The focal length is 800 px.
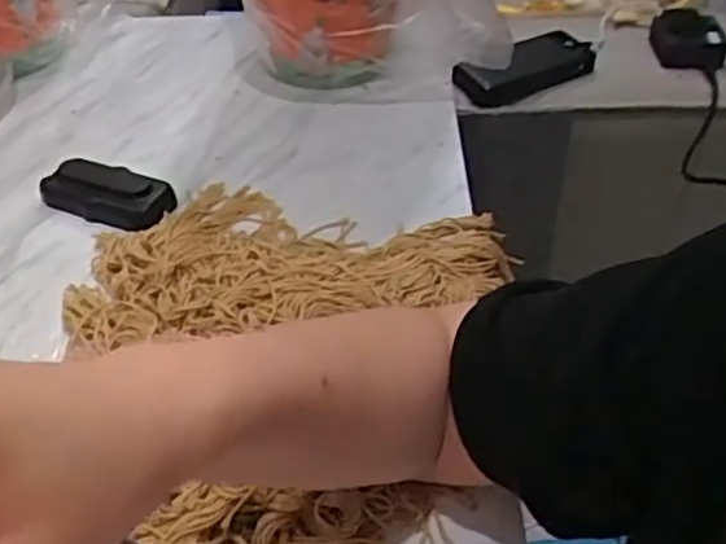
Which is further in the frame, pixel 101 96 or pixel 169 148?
pixel 101 96

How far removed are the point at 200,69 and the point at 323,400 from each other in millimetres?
589

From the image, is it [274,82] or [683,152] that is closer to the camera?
[274,82]

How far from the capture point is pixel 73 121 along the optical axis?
746 millimetres

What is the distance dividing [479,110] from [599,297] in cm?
52.8

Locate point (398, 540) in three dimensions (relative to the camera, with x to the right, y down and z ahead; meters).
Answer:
(0.019, 0.144, 0.427)

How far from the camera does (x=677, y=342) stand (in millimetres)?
371

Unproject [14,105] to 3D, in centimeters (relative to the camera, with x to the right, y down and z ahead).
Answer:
(-33.5, -16.0, 76.6)

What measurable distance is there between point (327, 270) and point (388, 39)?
0.28 metres

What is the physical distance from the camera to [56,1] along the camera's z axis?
79.6cm

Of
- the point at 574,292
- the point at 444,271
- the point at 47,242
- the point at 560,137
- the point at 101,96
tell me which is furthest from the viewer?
the point at 560,137

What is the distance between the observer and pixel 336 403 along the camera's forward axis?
12.21 inches

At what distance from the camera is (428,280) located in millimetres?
544

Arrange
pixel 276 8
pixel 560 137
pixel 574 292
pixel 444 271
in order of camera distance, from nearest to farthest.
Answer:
pixel 574 292 → pixel 444 271 → pixel 276 8 → pixel 560 137

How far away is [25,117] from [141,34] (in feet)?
0.63

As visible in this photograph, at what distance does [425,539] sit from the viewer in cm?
42.8

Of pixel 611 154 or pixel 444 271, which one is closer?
pixel 444 271

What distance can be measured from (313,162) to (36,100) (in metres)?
0.30

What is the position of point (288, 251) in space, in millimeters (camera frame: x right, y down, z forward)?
(-52, -14, 559)

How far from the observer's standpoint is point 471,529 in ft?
1.42

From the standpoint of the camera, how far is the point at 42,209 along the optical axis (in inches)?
25.43

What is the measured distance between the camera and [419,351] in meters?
0.36

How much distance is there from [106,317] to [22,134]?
29.1cm
